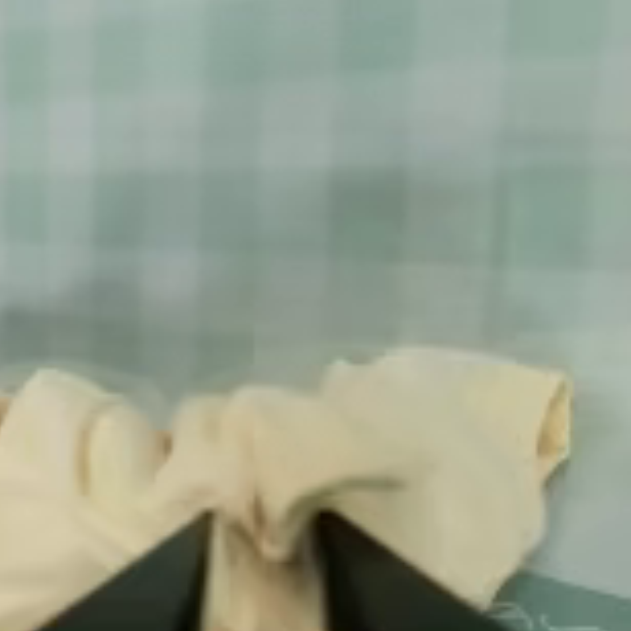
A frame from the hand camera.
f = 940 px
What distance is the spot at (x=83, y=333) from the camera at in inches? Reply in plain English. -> Approximately 20.4 inches.
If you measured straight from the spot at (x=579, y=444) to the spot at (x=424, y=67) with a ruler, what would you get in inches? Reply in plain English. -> Approximately 6.4 inches.
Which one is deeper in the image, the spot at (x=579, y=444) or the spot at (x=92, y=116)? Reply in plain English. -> That's the spot at (x=92, y=116).
